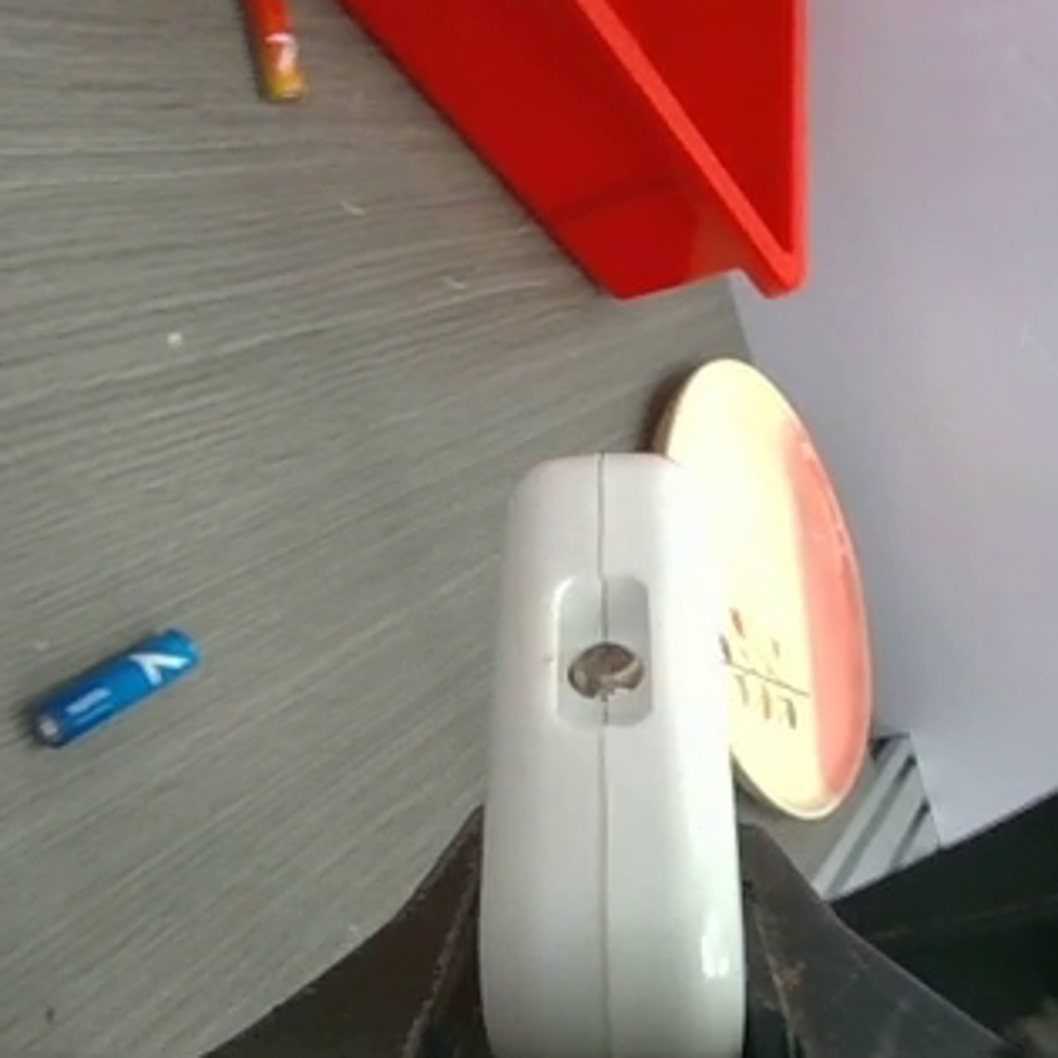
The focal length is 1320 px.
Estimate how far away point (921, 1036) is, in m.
0.087
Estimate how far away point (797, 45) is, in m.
0.547
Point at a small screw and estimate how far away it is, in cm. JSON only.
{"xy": [606, 673], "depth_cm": 8.9}
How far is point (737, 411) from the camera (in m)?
0.597
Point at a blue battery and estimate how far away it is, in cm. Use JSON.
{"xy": [129, 676], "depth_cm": 28.7}
